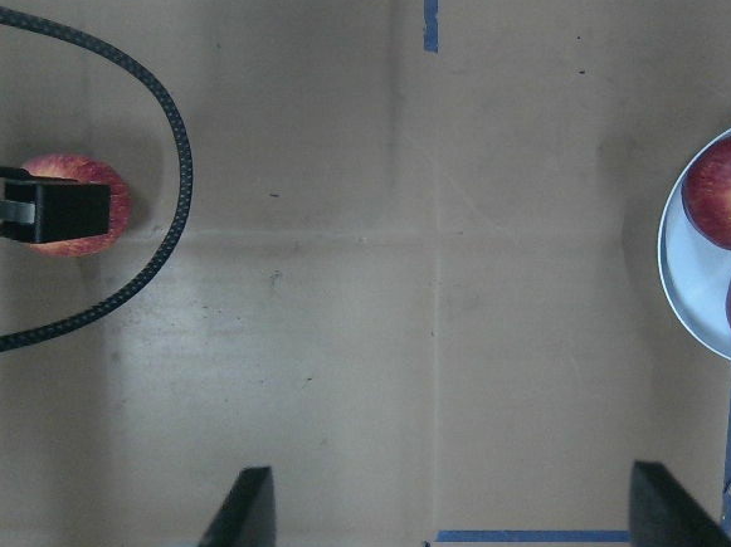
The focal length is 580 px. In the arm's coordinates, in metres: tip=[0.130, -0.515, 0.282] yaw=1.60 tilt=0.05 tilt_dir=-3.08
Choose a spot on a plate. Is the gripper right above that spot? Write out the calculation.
Plate: at (697, 268)
Where the gripper would land: (425, 324)
Gap right in the picture ≈ 0.199 m
Gap up in the picture ≈ 0.037 m
Picture right, in the arm's axes = (cos(yaw), sin(yaw)) = (cos(1.60), sin(1.60)) = (-0.029, 1.000)
Picture up, in the arm's axes = (-sin(yaw), cos(yaw)) = (-1.000, -0.029)
Move = gap right * picture right + gap up * picture up = 0.199 * (-0.029, 1.000) + 0.037 * (-1.000, -0.029) = (-0.043, 0.198) m
Target = tip + move = (0.130, -0.515) + (-0.043, 0.198) = (0.087, -0.317) m
Length of the move = sqrt((-0.043)^2 + 0.198^2) = 0.203 m
Lined up (within 0.02 m)? 0.203 >= 0.02, so no
